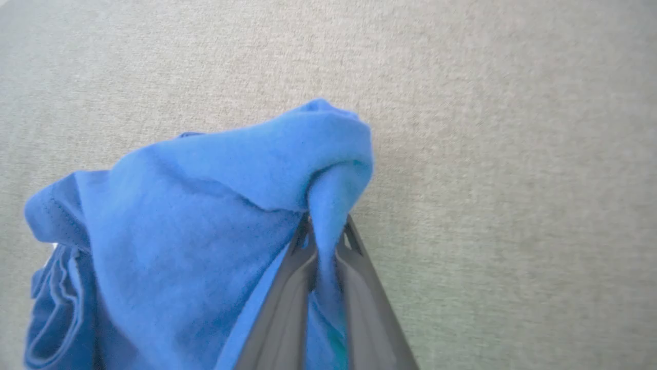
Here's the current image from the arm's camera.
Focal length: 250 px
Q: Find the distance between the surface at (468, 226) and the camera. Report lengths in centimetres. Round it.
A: 14 centimetres
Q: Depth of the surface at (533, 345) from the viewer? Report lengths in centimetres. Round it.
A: 12 centimetres
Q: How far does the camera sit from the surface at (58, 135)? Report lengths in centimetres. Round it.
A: 20 centimetres
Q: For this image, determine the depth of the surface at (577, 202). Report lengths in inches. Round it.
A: 5 inches
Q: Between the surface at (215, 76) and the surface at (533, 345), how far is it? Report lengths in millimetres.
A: 256 millimetres
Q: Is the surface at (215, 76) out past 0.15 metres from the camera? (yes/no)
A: yes
